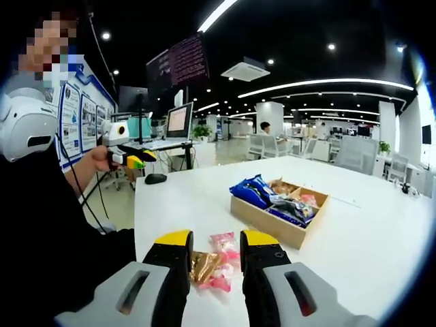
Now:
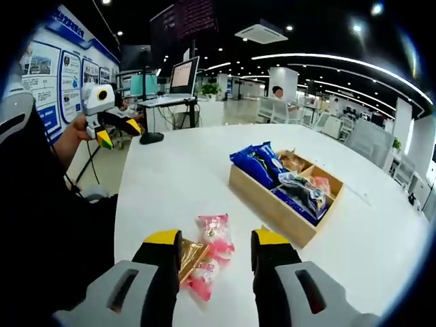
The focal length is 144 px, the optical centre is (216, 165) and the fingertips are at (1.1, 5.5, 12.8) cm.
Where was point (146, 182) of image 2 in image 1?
[156, 215]
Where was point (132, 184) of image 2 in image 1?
[144, 217]
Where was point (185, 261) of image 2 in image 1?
[204, 268]
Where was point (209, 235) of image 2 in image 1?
[221, 247]
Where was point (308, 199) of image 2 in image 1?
[295, 210]
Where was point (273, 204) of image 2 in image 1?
[269, 220]
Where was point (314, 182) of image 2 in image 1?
[301, 199]
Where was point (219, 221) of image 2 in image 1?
[227, 236]
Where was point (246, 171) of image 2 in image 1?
[243, 199]
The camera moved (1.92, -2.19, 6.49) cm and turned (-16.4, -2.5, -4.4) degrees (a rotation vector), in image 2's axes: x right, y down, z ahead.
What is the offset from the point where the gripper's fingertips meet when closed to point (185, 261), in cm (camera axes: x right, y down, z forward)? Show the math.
Match in image 1: (204, 268)
Lens distortion: noticeable, but triangulation still works here
Without the rotation = (204, 268) rotated by (16.4, 2.5, 4.4) degrees = (206, 214)
Disparity in y = 214 - 261 = -47 px
Pixels from centre = 214 - 165 = 49 px
Depth = (focal length × move down - pixels from centre × move ahead) / disparity = (144 × (-2.19) - 49 × 6.49) / (-47) = (-315.36 - 318.01) / (-47) = -633.37 / (-47) = 13.5 cm
Right of the camera ≈ -3.6 cm
Down from the camera ≈ 10.9 cm
From the fingertips = (right, down, depth) - fingertips = (-3.6, 10.9, 13.5) - (1.1, 5.5, 12.8) = (-4.7, 5.4, 0.7) cm
Between the fingers? no
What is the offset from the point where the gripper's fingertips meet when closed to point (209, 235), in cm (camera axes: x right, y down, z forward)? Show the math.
Match in image 1: (221, 247)
Lens distortion: too large to triangulate
Depth by eye ≈ 17.3 cm
Right of the camera ≈ -1.0 cm
Down from the camera ≈ 9.2 cm
From the fingertips = (right, down, depth) - fingertips = (-1.0, 9.2, 17.3) - (1.1, 5.5, 12.8) = (-2.1, 3.7, 4.5) cm
Between the fingers? no
